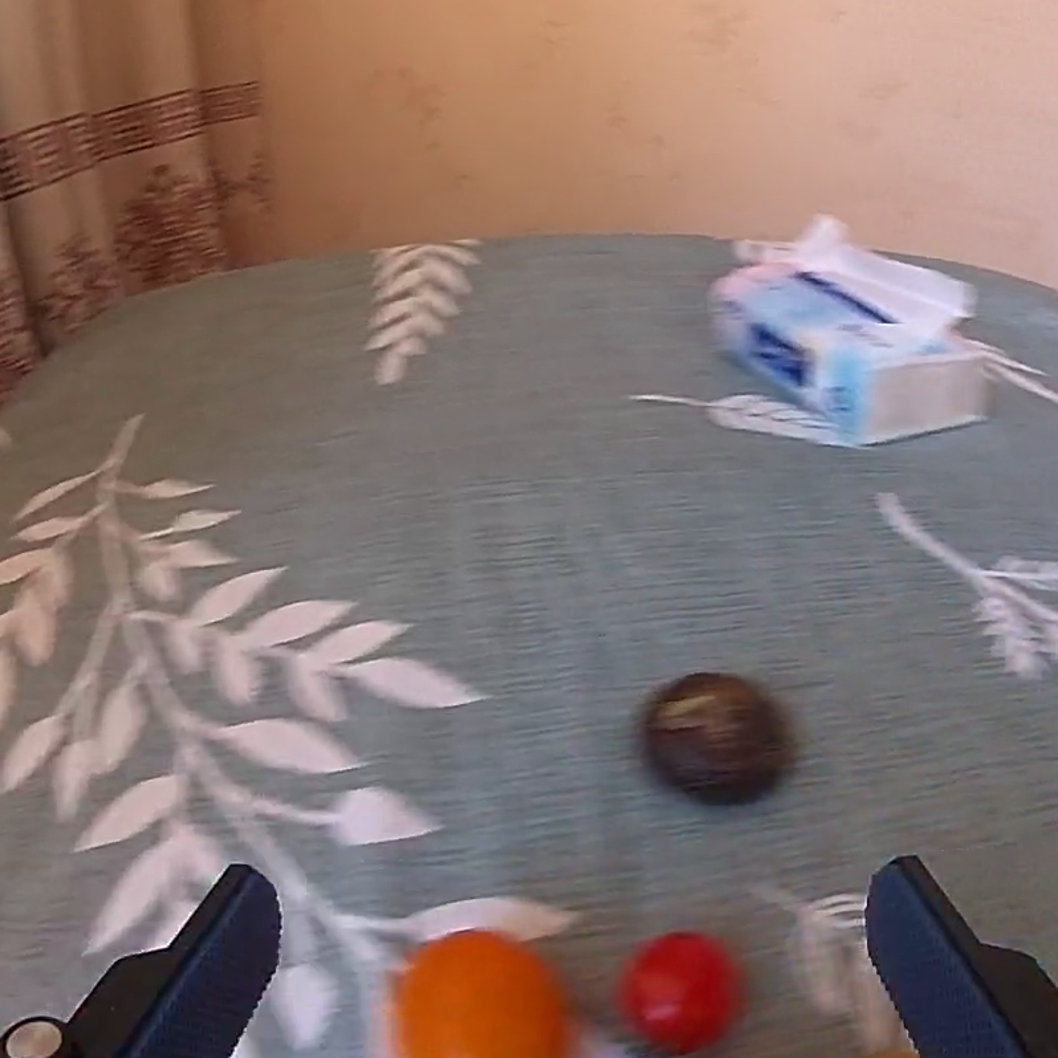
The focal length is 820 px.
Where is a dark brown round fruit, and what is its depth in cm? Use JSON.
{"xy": [716, 736], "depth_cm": 21.0}
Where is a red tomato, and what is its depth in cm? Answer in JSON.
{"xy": [680, 995], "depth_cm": 16.0}
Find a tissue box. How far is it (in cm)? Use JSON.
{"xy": [879, 378], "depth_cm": 33.5}
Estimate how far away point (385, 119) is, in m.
0.908
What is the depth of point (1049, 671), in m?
0.253
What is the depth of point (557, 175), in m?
0.982
